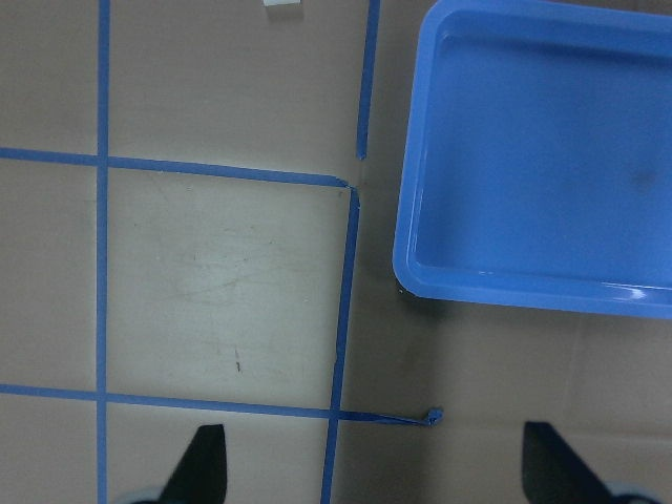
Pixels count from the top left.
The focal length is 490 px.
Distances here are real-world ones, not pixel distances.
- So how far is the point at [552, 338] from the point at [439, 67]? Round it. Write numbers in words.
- twenty-nine centimetres
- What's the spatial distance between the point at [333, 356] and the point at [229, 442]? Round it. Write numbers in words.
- fifteen centimetres
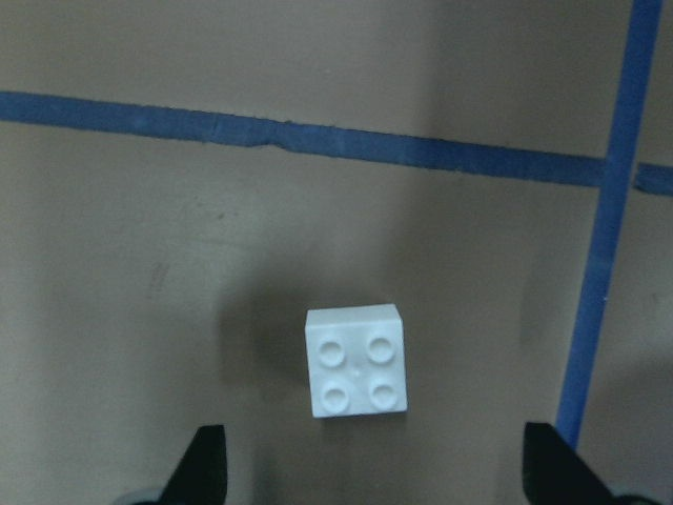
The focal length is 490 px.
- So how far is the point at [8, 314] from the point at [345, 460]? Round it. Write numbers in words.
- fourteen centimetres
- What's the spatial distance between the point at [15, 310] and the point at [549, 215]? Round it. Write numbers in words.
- twenty centimetres
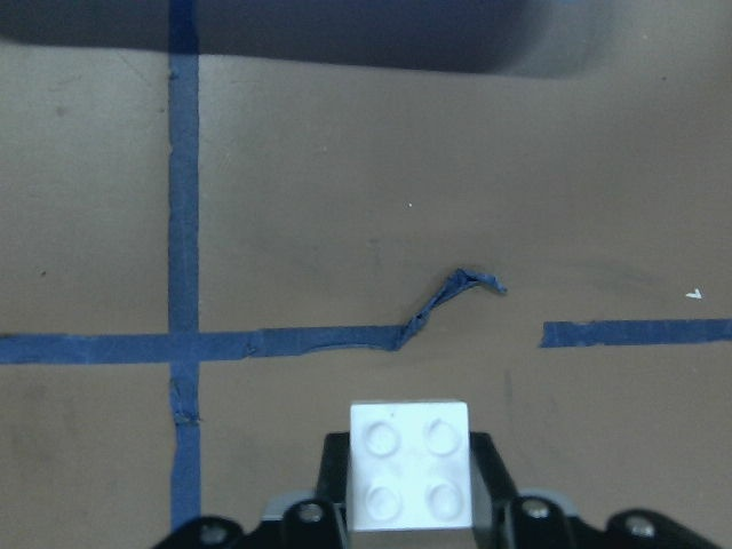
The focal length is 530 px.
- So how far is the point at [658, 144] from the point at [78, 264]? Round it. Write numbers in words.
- twenty-three centimetres
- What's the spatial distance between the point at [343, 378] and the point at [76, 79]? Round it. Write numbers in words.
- fourteen centimetres
